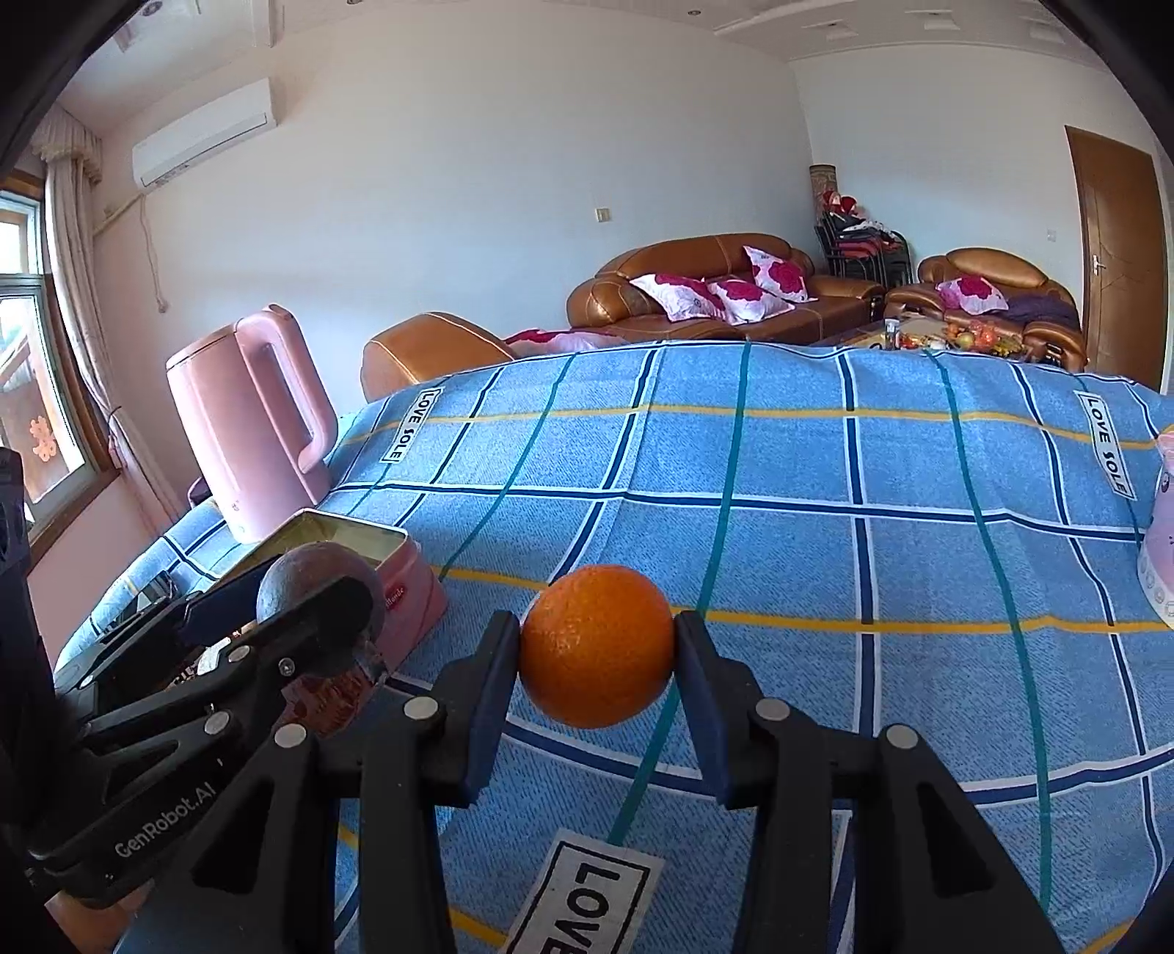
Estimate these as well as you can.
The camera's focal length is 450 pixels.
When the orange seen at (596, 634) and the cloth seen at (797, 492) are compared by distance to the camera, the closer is the orange.
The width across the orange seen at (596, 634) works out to 1.5 in.
